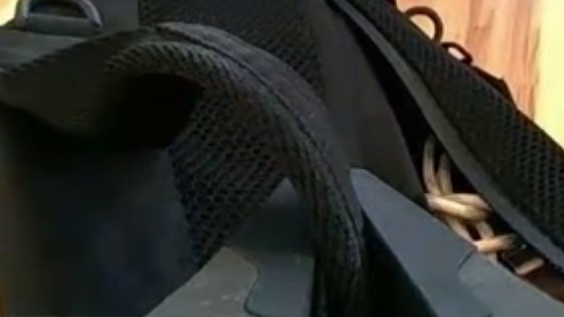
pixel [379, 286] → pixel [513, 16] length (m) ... 0.467
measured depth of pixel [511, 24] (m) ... 0.491
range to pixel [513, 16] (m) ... 0.495
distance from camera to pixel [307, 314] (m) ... 0.064
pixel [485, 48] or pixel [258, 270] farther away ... pixel [485, 48]
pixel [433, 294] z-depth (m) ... 0.065
